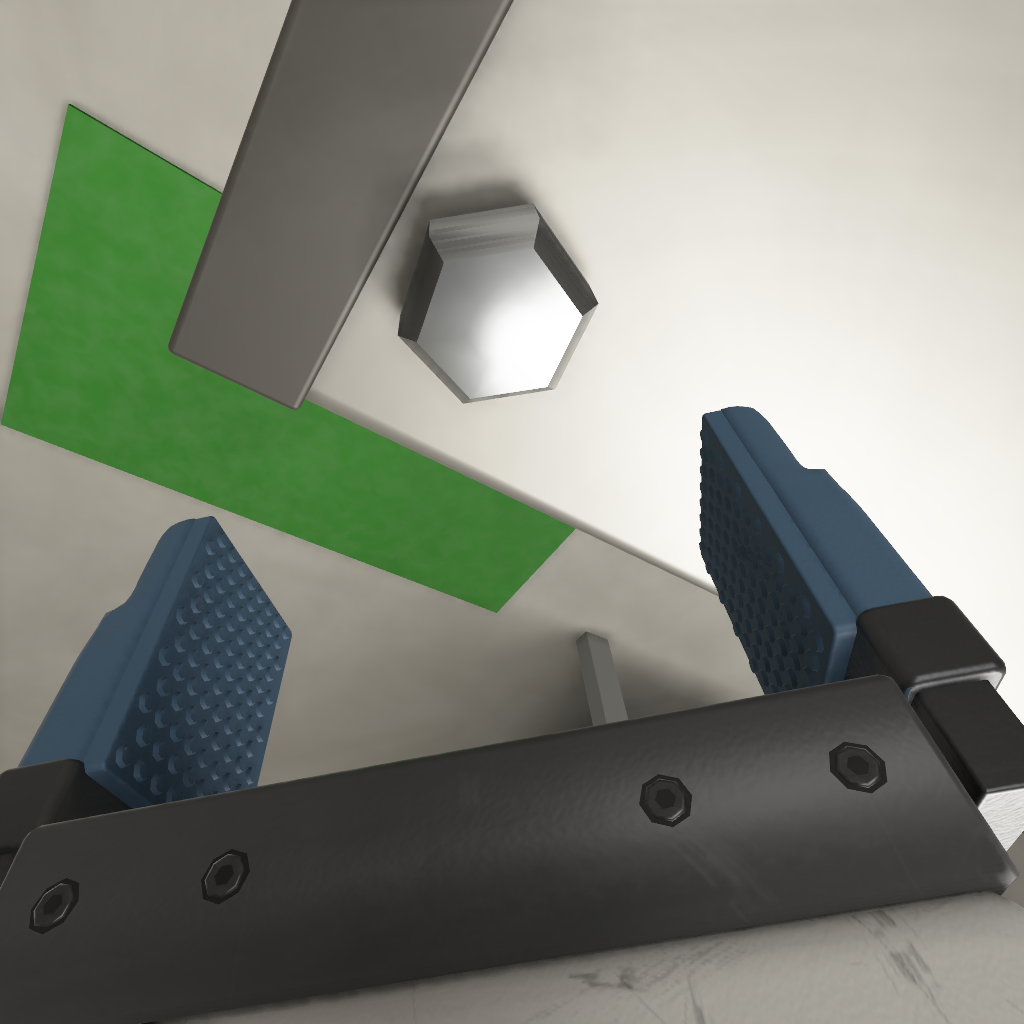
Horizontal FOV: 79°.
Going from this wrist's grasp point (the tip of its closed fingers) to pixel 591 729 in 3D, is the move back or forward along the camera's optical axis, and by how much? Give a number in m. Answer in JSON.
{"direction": "back", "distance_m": 0.066}

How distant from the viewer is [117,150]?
89.8cm

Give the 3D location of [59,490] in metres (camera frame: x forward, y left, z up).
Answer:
(1.268, 0.919, 0.044)

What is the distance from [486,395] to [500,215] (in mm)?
59

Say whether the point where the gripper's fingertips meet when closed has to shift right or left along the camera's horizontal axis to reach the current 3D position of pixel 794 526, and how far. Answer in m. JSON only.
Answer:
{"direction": "right", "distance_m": 0.049}

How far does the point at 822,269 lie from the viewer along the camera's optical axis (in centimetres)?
23.2

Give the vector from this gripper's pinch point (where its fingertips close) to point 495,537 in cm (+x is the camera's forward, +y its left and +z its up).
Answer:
(131.2, 3.0, -5.4)

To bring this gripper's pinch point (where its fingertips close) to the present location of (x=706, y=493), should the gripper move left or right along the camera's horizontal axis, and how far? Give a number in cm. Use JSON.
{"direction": "right", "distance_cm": 4.6}

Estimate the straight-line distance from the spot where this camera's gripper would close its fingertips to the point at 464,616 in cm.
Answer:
152.0

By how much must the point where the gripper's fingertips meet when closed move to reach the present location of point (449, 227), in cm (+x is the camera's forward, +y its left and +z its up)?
(6.9, 1.2, 9.6)

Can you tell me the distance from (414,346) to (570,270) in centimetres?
5.8

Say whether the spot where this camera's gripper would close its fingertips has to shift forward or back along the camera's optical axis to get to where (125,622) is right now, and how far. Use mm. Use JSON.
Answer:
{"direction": "back", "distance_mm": 30}

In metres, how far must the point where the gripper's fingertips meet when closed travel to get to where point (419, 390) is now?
0.133

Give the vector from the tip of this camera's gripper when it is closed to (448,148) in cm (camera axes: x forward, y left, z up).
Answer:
(6.5, 1.2, 11.9)

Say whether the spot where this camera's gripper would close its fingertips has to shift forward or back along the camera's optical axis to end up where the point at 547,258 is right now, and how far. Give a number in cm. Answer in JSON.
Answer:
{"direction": "forward", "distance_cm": 6.6}

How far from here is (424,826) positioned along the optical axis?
0.200 ft

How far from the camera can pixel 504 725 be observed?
197.2 centimetres

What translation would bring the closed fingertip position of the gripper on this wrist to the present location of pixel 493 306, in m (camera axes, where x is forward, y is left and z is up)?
(0.070, -0.002, 0.071)

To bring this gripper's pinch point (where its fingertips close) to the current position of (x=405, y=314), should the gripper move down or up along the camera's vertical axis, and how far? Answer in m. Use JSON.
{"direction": "up", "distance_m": 0.071}

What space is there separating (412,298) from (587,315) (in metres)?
0.059
